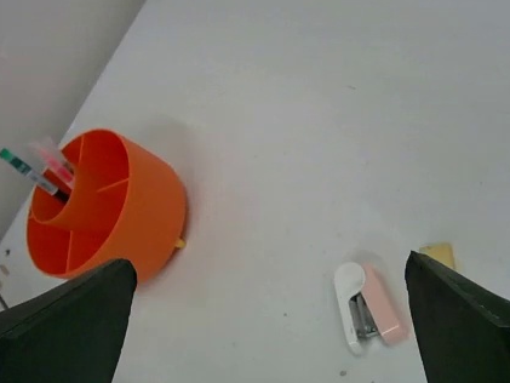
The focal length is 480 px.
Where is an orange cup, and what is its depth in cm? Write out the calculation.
Location: (126, 207)
Edges: (31, 201), (185, 209)
Size in pixels = sqrt((185 - 31)^2 + (209 - 201)^2) = 154 px
Real size ≈ 14.2 cm
Depth = focal length * real size / size in pixels = 480 * 14.2 / 154 = 44.3 cm
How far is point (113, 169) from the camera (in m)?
0.49
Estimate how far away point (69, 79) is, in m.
0.68
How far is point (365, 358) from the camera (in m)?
0.36
